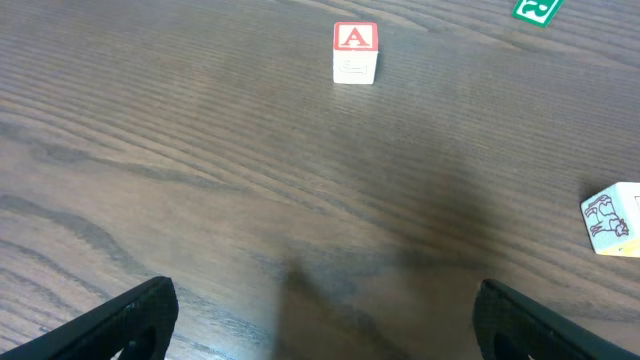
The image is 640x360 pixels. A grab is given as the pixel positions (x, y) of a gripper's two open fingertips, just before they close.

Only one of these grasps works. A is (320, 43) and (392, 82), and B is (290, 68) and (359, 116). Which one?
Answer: A

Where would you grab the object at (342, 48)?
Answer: [[318, 61], [389, 64]]

